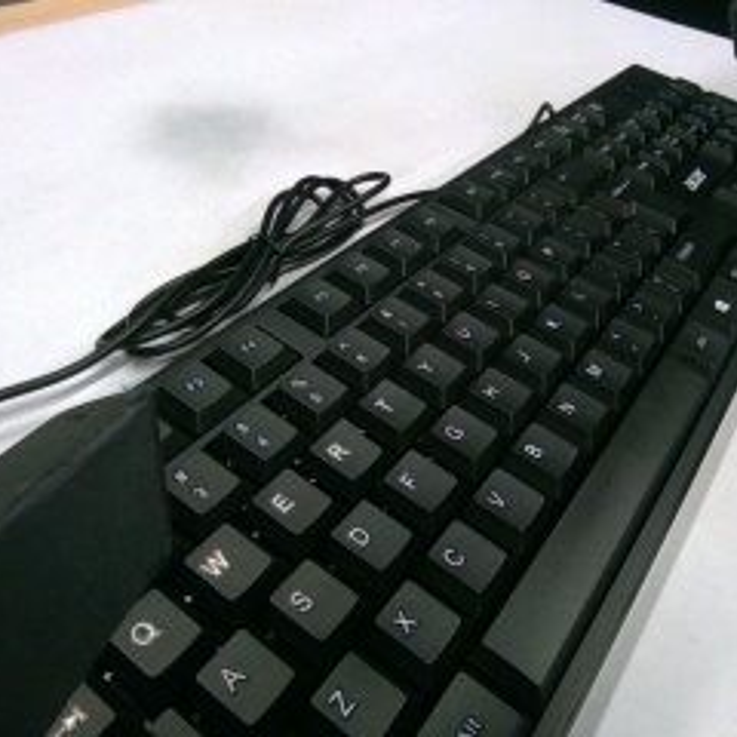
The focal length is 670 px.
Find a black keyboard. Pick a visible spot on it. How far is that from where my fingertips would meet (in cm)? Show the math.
Where the fingertips would meet: pixel (486, 412), depth: about 11.4 cm
Black keyboard: pixel (440, 422), depth: about 17.3 cm
Ahead = object depth - fingertip depth = 17.3 - 11.4 = 5.9 cm
Right of the fingertips: about -0.7 cm
Down from the fingertips: about 0.6 cm
Total distance = sqrt(ahead^2 + right^2 + down^2) = sqrt(5.9^2 + (-0.7)^2 + 0.6^2) = 6.0 cm
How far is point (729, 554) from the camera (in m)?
0.178
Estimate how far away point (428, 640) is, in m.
0.133
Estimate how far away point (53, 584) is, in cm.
6.8
